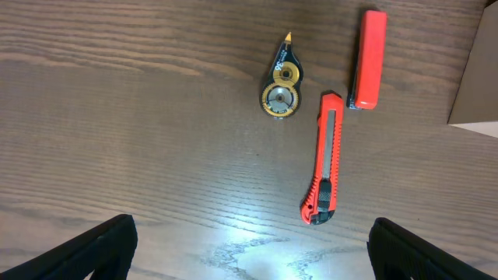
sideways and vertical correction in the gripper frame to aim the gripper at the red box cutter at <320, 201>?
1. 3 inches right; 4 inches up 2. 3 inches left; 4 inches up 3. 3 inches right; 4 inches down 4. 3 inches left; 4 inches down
3

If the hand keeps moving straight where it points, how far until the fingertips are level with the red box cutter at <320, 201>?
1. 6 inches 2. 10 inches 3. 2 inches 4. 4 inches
1

